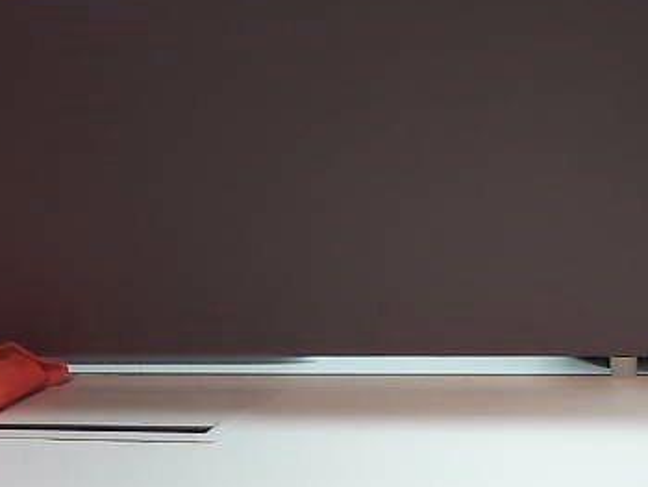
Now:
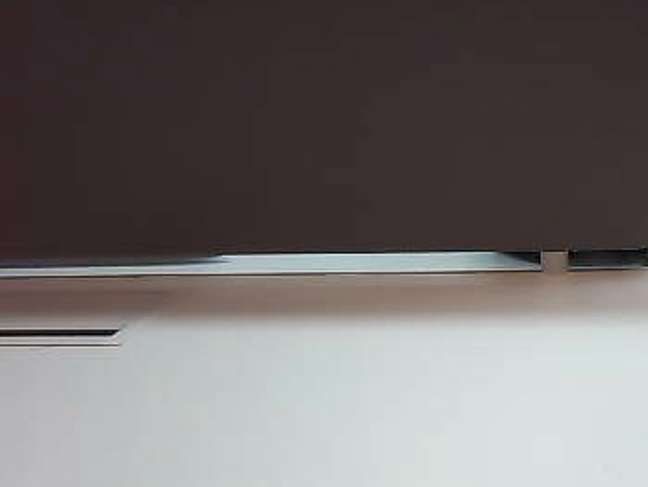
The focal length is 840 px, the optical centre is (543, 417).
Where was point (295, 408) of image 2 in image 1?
out of view
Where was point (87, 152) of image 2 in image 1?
[193, 262]
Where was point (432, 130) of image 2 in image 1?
[510, 244]
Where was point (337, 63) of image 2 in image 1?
[425, 185]
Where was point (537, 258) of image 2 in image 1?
[608, 363]
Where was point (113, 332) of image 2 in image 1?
[207, 429]
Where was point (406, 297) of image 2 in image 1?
[480, 399]
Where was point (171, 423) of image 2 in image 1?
out of view
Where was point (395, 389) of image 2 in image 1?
out of view
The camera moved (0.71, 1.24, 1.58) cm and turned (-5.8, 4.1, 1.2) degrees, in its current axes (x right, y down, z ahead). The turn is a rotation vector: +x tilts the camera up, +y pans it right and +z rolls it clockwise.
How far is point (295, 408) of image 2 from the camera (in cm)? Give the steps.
Same point in image 1: out of view, so can't triangulate
Depth ≈ 51.9 cm
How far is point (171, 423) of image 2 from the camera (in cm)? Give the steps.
Same point in image 1: out of view, so can't triangulate
Depth ≈ 51.0 cm
